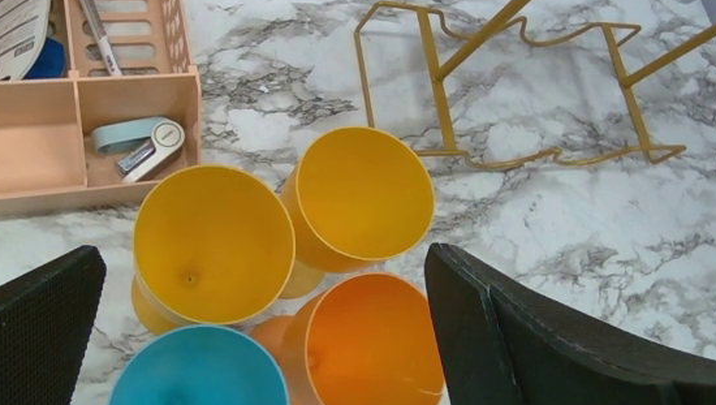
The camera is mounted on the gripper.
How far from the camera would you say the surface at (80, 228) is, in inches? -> It's about 16in away.
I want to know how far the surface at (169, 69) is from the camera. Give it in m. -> It's about 0.47m away.
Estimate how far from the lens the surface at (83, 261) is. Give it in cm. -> It's roughly 13cm from the lens.
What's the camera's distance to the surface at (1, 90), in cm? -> The camera is 34cm from the surface at (1, 90).
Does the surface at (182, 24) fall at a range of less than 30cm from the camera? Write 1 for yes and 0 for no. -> 0
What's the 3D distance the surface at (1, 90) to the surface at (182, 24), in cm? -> About 13cm.
